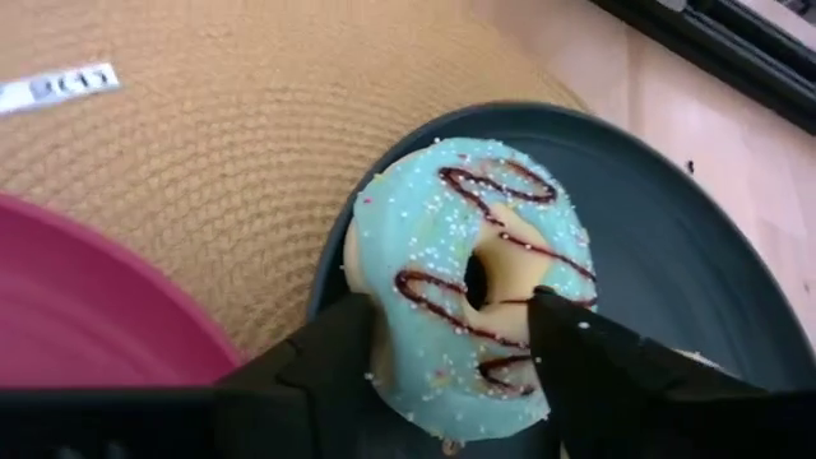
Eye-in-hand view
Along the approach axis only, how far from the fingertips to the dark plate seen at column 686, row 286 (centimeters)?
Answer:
6.4
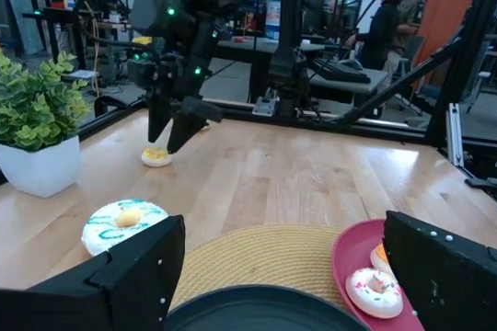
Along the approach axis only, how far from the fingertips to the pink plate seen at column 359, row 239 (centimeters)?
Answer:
20.0
